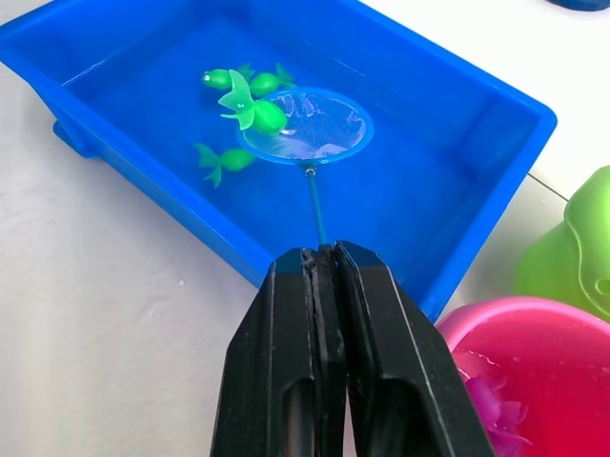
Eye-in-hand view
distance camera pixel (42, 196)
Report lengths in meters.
0.243 meters
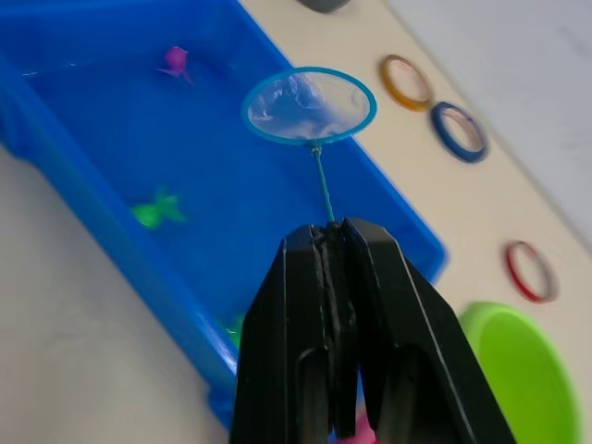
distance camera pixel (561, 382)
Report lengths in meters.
0.319 meters
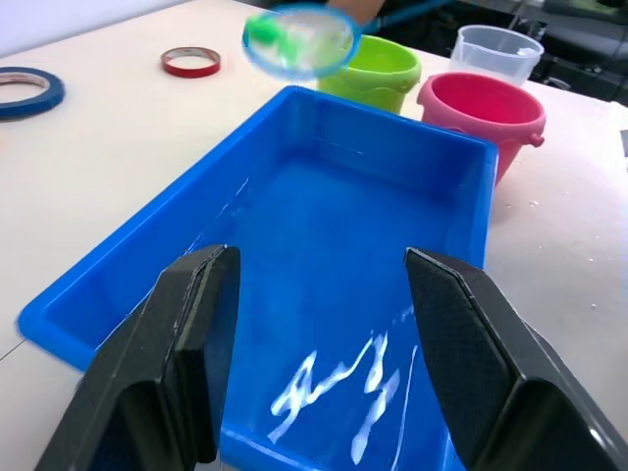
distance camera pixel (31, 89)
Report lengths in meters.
0.411 meters
